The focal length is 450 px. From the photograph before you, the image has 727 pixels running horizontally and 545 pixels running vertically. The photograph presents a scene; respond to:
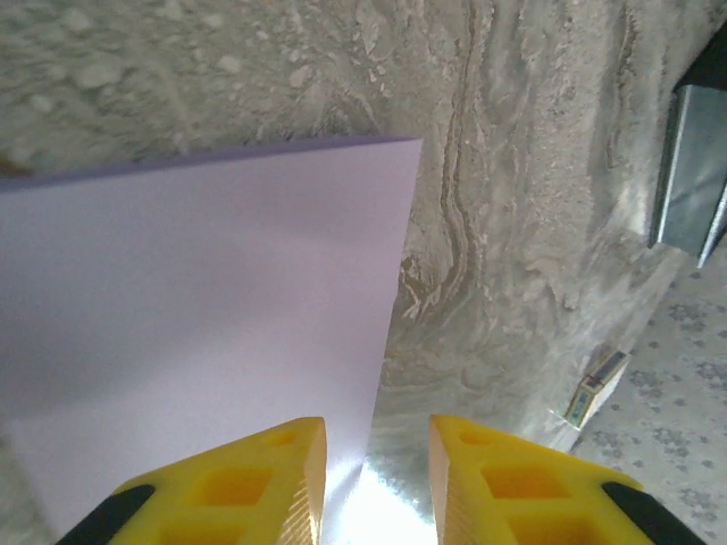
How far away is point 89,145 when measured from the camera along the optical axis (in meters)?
0.074

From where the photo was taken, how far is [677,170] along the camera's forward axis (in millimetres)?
302

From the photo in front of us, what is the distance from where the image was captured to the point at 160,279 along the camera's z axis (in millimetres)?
89

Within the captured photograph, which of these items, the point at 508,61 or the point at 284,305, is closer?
the point at 284,305

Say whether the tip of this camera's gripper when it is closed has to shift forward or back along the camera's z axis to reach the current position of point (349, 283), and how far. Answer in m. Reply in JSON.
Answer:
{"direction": "forward", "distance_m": 0.039}

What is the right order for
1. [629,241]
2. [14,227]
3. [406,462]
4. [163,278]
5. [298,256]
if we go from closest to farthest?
[14,227]
[163,278]
[298,256]
[406,462]
[629,241]

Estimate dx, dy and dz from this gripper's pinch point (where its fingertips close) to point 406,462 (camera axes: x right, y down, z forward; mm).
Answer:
(18, 66, 143)

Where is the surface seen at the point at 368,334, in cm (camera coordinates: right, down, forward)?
(0.0, 2.1, 15.3)

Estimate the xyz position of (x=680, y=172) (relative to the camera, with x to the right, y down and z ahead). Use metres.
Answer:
(0.214, -0.069, 0.302)

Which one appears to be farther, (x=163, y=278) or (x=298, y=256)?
(x=298, y=256)

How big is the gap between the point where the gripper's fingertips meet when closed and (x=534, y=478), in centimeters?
3.4

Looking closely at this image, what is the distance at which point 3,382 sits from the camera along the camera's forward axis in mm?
78

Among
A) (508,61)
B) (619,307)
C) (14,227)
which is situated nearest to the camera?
(14,227)

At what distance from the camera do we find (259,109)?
91 millimetres

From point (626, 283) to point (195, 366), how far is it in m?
0.399

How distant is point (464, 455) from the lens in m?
0.071

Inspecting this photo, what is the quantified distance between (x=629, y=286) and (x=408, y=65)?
0.391 meters

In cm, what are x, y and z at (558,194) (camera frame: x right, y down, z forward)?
(9.0, -3.7, 21.0)

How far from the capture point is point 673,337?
63.1cm

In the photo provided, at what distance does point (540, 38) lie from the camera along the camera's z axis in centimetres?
14.4

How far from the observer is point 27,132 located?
0.068m

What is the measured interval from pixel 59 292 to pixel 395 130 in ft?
0.282

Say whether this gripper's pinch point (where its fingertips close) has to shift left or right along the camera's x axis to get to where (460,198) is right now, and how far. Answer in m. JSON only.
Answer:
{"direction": "right", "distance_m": 0.031}

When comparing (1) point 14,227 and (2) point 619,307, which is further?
(2) point 619,307

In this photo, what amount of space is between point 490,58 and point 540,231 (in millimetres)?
105

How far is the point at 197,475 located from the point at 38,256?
0.144 feet

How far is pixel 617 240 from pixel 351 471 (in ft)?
0.809
